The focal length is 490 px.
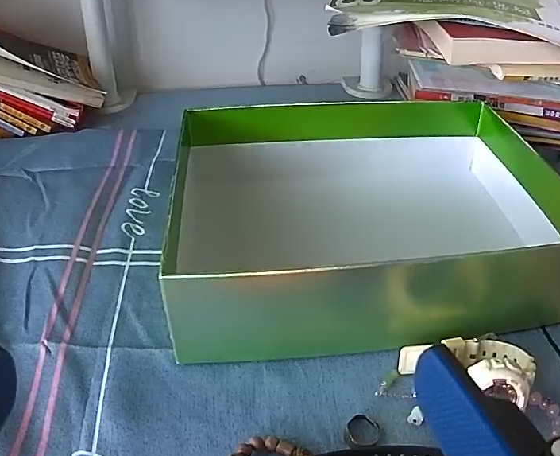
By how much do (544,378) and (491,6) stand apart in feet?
1.02

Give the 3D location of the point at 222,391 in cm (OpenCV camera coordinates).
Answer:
(-3.1, 9.4, 26.9)

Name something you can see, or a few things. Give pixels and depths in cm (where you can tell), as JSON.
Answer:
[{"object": "small ring", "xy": [361, 430]}, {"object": "empty green box", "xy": [380, 305], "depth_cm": 26.3}, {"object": "white watch", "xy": [504, 368], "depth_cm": 22.4}]

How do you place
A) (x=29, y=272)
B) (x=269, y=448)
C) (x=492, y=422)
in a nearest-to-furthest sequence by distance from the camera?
1. (x=492, y=422)
2. (x=269, y=448)
3. (x=29, y=272)

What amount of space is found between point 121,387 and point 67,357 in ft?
0.14

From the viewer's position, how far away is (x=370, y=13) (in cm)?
39.1

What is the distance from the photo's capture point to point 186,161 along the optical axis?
0.38 meters

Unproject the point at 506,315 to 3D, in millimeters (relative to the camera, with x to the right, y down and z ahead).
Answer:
(145, 56, 285)

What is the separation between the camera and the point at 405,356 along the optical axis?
0.28 meters

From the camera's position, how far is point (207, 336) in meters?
0.27

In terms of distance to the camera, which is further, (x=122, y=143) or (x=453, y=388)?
(x=122, y=143)

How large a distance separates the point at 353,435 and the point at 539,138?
0.40 metres

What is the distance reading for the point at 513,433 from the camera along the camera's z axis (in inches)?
3.09

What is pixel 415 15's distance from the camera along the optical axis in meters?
0.38

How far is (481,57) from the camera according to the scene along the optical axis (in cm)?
41.2

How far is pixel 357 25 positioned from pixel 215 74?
31.3 centimetres

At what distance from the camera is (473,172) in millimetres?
454

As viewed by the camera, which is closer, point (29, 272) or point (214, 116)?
point (29, 272)
